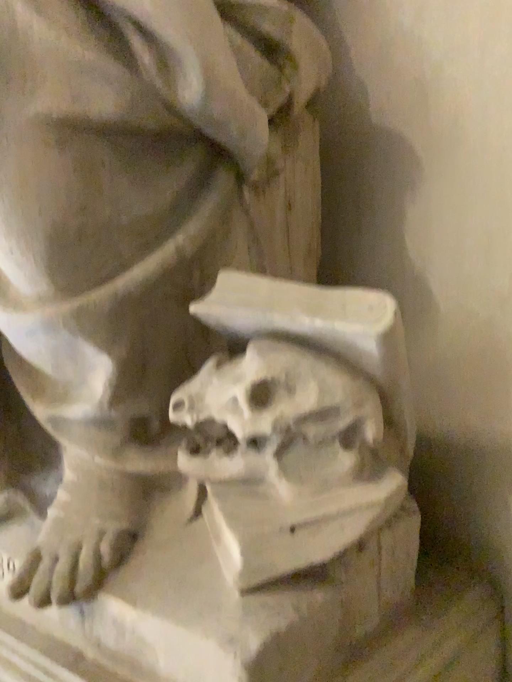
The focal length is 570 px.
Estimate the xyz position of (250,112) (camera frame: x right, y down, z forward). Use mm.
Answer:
(-14, -484, 1212)

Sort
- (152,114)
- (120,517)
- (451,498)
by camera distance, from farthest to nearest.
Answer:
1. (451,498)
2. (120,517)
3. (152,114)

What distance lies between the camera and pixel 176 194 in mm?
1212

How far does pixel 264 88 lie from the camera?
51.9 inches

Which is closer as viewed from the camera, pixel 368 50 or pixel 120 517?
pixel 120 517

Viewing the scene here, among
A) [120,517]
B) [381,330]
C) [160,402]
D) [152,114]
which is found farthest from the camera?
[160,402]

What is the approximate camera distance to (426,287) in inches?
63.0

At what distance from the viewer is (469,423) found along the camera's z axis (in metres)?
1.48

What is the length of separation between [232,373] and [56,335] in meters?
0.34

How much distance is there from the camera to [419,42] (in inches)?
63.9

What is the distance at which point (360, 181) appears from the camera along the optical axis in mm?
1822

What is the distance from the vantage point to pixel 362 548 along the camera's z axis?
3.64 feet

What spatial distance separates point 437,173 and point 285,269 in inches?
19.7

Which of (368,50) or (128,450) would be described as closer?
(128,450)

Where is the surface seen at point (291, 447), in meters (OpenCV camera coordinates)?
(0.06, 0.19, 1.02)

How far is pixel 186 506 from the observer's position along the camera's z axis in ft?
3.88

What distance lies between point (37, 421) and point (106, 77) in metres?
0.79

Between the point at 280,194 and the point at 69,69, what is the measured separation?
0.65 metres

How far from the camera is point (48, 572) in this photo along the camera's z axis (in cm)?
106

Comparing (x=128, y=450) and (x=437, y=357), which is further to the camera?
(x=437, y=357)

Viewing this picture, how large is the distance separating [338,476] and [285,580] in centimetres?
20

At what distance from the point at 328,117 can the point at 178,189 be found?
93 centimetres

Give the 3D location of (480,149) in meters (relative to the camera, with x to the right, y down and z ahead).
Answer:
(0.56, -0.48, 1.44)
